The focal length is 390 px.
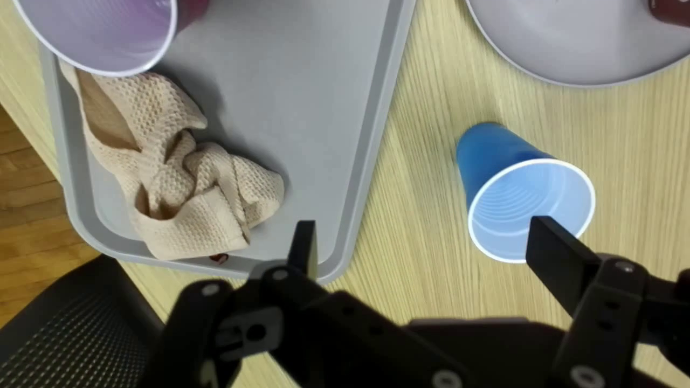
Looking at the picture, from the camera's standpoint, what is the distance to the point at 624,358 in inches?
2.86

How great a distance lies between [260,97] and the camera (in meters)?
0.370

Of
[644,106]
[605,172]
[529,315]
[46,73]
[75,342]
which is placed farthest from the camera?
[75,342]

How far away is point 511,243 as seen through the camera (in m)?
0.329

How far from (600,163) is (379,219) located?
233mm

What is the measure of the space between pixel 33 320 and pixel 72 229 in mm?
922

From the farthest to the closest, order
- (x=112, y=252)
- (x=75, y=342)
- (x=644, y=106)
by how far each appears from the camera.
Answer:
(x=75, y=342)
(x=112, y=252)
(x=644, y=106)

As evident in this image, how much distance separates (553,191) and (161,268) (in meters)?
0.433

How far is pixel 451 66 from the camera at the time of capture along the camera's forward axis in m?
0.357

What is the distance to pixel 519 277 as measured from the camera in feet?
1.564

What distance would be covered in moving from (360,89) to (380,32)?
53 millimetres

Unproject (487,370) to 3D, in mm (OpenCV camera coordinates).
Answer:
(28, 37, 80)

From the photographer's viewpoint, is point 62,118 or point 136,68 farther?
point 62,118

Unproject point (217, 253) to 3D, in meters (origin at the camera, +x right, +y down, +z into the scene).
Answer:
(-0.137, 0.066, 0.411)

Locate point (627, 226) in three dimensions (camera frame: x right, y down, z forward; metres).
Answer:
(0.310, 0.041, 0.439)

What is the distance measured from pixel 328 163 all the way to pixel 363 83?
0.287 feet

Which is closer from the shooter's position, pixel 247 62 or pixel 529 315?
pixel 247 62

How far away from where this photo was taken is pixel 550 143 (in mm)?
392

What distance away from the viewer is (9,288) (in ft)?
4.821

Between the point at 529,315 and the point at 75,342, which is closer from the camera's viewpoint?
the point at 529,315

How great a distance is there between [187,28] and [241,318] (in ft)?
1.034

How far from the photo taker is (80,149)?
39.1 centimetres

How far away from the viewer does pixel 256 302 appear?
0.359 feet
